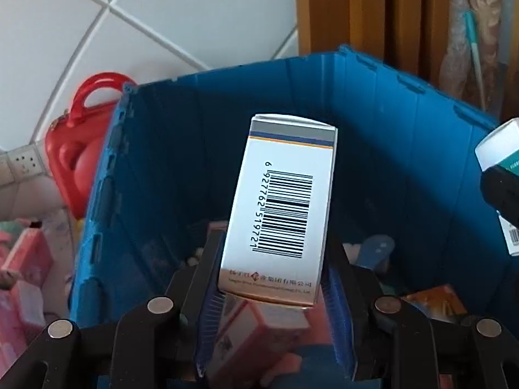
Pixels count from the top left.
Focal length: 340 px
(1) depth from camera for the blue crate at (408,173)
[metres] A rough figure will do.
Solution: Close to 0.46 m.
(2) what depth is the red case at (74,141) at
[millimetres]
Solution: Maybe 565 mm.
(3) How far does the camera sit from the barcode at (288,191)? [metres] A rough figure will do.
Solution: Maybe 0.10 m.
